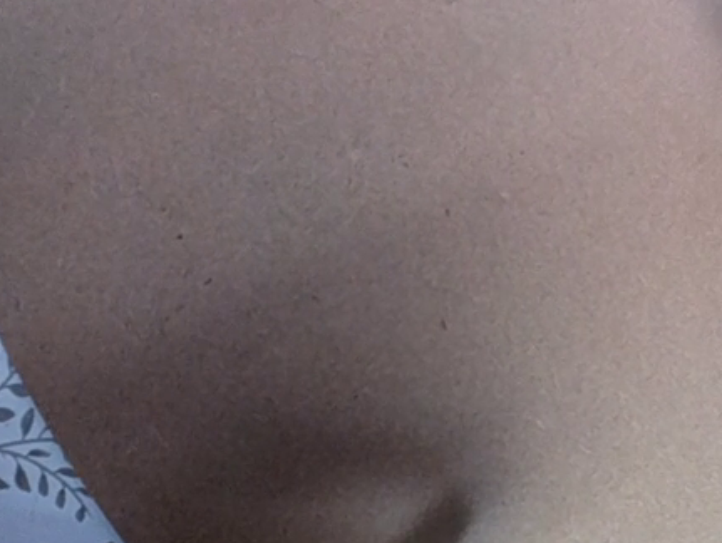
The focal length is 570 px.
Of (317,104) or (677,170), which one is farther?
(677,170)

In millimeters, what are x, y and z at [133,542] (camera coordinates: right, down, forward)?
(-45, 51, 95)

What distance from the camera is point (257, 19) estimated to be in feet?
0.39

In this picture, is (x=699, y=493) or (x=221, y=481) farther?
(x=699, y=493)

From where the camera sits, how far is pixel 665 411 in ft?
0.46

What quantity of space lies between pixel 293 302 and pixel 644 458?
10.4 cm

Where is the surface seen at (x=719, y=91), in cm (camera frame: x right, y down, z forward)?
(12.9, -6.8, 17.3)

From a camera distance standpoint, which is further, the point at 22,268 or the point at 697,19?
the point at 697,19

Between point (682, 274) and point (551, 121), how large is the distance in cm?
6.1

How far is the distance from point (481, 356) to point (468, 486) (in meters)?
0.03

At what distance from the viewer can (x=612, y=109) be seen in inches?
5.90

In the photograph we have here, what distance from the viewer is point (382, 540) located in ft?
0.36

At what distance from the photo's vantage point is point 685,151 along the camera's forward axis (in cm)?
15.9

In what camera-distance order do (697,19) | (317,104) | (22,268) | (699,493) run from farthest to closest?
(697,19)
(699,493)
(317,104)
(22,268)

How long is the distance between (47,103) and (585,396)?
140 millimetres

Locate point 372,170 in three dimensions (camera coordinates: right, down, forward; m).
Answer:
(0.002, -0.022, 0.122)

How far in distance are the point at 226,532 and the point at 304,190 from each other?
0.231 feet

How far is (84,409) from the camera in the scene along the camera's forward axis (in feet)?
0.32

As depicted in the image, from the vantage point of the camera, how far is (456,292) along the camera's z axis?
0.409 feet

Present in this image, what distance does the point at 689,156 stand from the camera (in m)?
0.16

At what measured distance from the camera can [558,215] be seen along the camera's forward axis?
0.450 feet

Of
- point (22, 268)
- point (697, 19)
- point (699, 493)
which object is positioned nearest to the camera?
point (22, 268)

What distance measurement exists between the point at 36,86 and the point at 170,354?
0.204ft
